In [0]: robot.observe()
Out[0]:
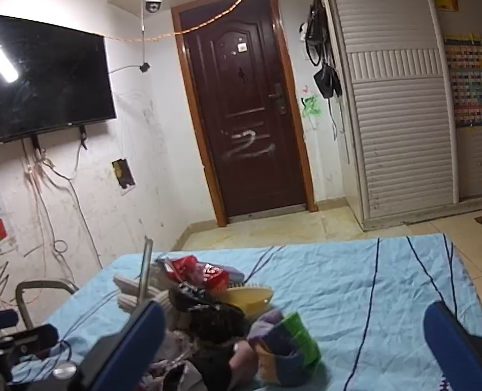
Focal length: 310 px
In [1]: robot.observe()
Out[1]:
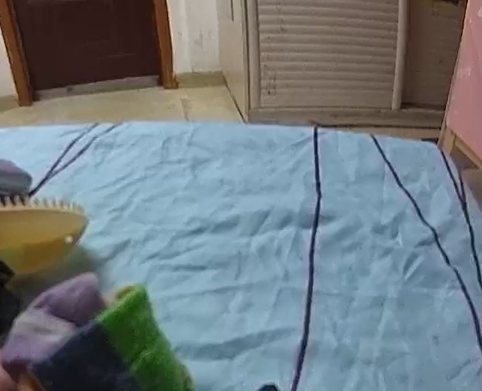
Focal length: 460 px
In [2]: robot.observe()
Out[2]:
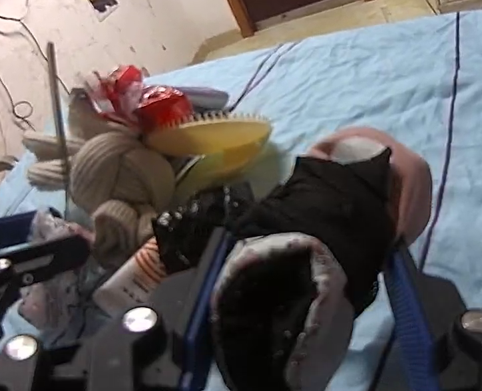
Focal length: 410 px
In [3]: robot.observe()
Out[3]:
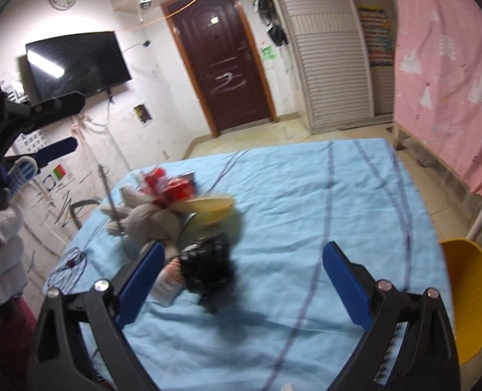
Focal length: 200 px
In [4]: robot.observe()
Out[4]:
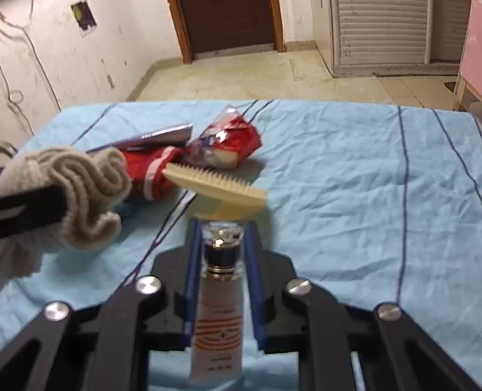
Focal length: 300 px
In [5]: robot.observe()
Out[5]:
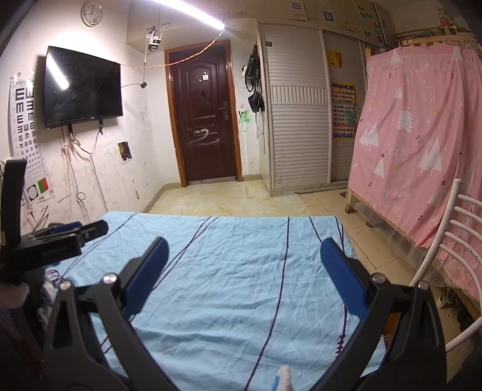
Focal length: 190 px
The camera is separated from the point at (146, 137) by 2.1 m.
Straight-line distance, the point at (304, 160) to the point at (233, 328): 2.0 m.
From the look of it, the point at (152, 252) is 0.1 m from the camera.
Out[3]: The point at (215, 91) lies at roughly 2.3 m from the camera.
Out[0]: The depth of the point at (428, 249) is 0.3 m.
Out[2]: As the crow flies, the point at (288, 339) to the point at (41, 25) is 1.6 m.
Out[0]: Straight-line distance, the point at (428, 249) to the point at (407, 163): 1.8 m.
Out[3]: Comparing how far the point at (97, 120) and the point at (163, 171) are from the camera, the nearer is the point at (163, 171).
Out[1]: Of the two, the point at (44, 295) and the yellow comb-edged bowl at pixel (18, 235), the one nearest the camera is the point at (44, 295).
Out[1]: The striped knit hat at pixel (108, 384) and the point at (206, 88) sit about 2.5 m from each other.
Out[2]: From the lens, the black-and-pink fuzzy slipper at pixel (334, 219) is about 0.1 m away.
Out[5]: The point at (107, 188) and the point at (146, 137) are 1.1 m apart.
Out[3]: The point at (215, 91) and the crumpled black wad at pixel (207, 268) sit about 2.5 m from each other.
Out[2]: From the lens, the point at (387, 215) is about 0.1 m away.
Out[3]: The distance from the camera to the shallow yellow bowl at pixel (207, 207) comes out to 0.2 m.
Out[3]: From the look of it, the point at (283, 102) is 2.3 m from the camera.
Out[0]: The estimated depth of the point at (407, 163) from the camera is 1.9 m.
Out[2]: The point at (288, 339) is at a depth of 0.1 m.
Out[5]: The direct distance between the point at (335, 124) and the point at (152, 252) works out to 2.3 m.
